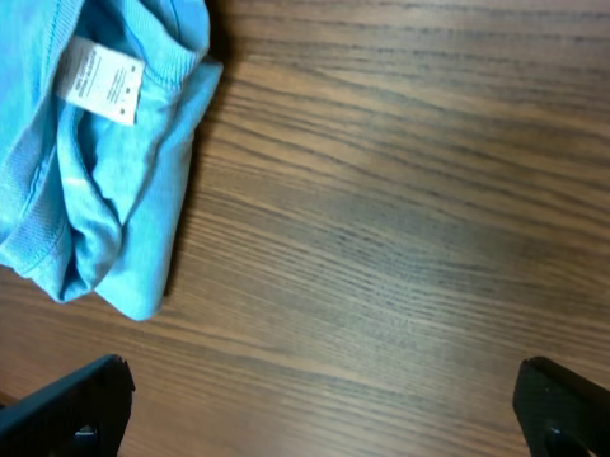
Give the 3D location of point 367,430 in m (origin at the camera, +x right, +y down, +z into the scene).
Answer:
(0.039, 0.126, 0.255)

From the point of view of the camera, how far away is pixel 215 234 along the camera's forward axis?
0.778 feet

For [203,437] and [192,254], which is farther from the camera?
[203,437]

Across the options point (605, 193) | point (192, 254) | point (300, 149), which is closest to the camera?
point (605, 193)

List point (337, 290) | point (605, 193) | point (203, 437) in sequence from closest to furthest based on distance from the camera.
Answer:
point (605, 193) → point (337, 290) → point (203, 437)

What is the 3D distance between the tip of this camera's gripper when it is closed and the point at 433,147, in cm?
11.7

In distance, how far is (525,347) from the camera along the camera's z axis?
0.194m

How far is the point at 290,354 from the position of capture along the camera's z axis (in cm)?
25.4

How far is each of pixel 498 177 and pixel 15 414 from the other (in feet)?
0.559

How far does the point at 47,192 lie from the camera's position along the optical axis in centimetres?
19.4

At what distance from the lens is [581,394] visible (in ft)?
0.232

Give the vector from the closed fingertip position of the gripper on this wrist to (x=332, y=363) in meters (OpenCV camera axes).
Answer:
(0.012, 0.046, 0.149)

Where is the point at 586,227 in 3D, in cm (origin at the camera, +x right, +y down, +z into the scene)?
(11.6, 0.0, 16.3)

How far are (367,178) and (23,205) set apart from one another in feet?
0.521

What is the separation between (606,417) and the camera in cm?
6.4

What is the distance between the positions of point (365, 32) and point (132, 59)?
9.6 cm

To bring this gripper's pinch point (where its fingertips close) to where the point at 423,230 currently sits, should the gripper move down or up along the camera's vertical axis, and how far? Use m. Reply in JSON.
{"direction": "up", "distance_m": 0.034}

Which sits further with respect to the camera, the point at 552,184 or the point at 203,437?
the point at 203,437

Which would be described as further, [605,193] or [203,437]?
[203,437]

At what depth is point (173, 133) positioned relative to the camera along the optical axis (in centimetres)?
18.7

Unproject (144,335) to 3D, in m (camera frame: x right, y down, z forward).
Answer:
(-0.115, 0.077, 0.300)

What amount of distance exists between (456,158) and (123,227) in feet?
0.544

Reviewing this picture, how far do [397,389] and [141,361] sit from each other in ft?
0.630

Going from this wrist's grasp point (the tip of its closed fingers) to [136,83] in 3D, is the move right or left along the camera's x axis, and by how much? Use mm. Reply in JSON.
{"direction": "left", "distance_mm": 73}

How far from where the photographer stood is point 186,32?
16.8 cm

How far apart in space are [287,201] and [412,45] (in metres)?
0.093

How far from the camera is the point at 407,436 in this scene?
0.244 metres
